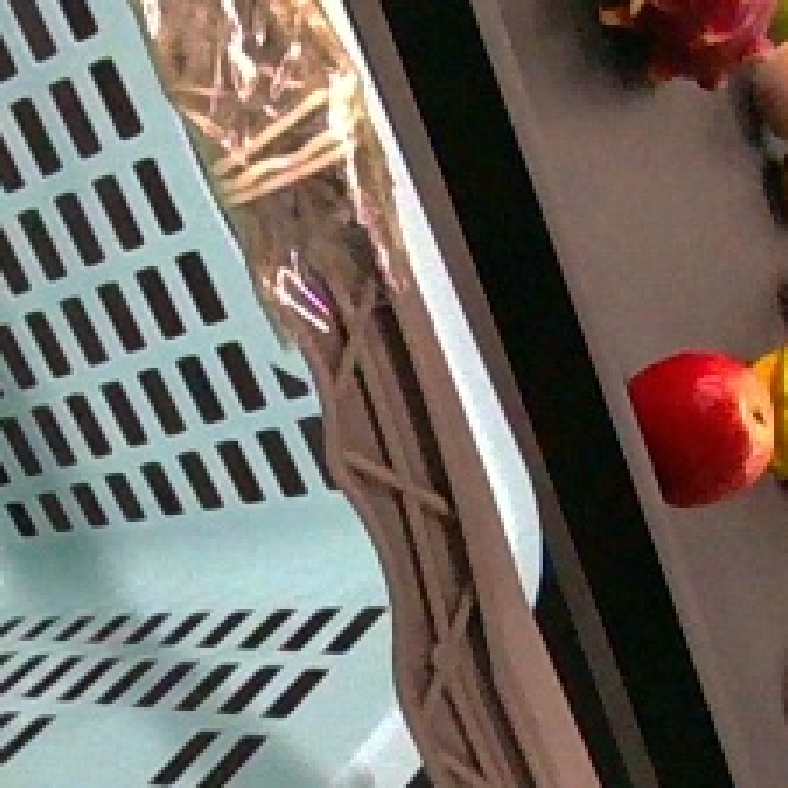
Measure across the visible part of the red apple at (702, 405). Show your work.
Real span ≈ 9.2 cm
Edges: (684, 351), (731, 491)
Span in the image = sqrt((731 - 684)^2 + (491 - 351)^2) = 148 px
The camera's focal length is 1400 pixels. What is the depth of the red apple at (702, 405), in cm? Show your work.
Depth = focal length * real span / span in the image = 1400 * 9.2 / 148 = 87.0 cm
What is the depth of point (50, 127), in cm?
39.4
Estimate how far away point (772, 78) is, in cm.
113.4
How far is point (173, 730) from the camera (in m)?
0.37
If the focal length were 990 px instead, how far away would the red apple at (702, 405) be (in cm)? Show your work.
Depth = focal length * real span / span in the image = 990 * 9.2 / 148 = 61.5 cm
